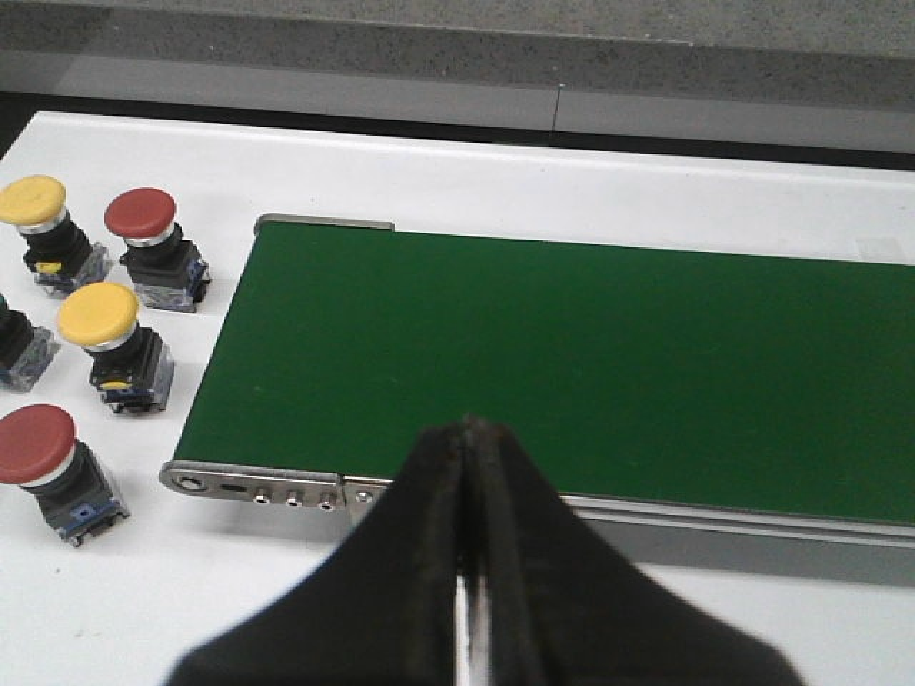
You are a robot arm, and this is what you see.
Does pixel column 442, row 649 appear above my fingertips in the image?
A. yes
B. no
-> B.
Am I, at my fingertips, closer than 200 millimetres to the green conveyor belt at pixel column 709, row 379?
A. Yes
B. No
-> B.
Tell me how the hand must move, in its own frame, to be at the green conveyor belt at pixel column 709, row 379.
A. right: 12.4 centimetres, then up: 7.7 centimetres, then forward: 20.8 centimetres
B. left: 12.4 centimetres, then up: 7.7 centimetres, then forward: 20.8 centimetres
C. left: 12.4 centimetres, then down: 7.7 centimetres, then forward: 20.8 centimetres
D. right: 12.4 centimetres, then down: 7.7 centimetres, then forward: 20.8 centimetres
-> D.
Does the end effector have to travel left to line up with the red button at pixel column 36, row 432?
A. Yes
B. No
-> A.
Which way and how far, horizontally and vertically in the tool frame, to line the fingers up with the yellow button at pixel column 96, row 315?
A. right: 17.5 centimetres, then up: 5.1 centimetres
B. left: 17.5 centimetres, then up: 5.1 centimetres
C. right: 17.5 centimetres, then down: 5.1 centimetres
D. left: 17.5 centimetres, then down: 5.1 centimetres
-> D.
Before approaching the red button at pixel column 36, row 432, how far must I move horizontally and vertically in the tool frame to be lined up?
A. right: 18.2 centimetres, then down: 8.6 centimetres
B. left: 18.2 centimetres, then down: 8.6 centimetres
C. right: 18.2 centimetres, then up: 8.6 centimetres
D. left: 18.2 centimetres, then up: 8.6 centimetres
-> B.
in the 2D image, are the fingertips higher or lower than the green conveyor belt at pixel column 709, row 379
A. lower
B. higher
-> A.
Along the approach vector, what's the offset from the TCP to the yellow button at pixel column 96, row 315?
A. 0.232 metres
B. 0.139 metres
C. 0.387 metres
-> A.
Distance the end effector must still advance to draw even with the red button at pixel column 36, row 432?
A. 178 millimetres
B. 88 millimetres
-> A.
